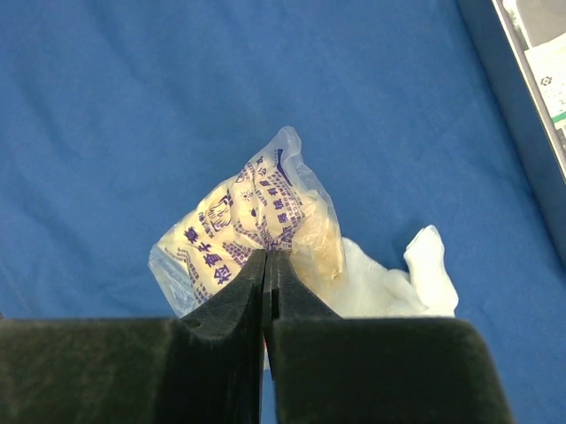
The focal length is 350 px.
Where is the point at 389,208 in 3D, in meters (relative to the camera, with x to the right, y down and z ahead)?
(0.068, -0.003, 0.225)

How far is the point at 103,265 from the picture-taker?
0.246 metres

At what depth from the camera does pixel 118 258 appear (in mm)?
244

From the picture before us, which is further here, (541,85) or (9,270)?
(9,270)

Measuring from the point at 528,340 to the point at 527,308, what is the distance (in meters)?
0.021

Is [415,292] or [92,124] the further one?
[92,124]

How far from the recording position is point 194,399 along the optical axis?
0.037 metres

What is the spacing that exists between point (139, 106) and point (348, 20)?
150 mm

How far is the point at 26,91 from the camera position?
0.807 ft

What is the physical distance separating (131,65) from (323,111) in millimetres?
135

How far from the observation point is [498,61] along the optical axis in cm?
19.4

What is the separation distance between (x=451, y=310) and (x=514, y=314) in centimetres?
5.3

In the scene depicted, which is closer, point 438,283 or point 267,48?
point 438,283

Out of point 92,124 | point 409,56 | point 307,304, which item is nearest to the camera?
point 307,304

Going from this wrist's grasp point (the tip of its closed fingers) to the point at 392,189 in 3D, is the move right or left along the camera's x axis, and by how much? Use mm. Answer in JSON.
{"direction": "right", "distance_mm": 76}

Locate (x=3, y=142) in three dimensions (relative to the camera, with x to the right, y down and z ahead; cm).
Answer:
(-20.4, -5.2, 25.0)

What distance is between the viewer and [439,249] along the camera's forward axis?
0.203 m

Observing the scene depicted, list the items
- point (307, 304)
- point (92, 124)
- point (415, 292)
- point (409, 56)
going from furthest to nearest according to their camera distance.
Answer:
point (92, 124)
point (409, 56)
point (415, 292)
point (307, 304)

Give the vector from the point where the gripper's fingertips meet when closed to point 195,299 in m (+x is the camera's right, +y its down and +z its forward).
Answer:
(-0.033, 0.020, 0.006)

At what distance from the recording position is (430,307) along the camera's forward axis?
0.650 ft

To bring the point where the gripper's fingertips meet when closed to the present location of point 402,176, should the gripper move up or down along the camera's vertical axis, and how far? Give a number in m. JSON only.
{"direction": "up", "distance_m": 0.042}

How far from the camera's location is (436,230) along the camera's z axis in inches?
8.16

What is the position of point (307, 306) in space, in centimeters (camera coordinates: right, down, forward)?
(0.6, 2.3, 8.5)

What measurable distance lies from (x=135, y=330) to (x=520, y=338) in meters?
0.258

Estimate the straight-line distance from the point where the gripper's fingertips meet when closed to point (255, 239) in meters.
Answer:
0.009

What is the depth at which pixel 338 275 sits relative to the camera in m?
0.156

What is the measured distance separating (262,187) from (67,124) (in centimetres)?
17.8
